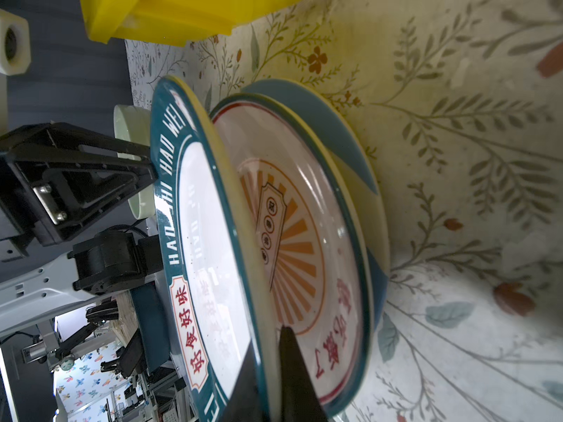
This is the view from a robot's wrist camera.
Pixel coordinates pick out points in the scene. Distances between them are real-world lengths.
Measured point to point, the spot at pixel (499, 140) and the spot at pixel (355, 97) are 6.6 cm apart.
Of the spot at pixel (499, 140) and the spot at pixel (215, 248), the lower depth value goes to the spot at pixel (499, 140).
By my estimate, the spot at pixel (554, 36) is 7.6 cm from the camera.
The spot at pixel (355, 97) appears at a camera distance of 12.9 cm.
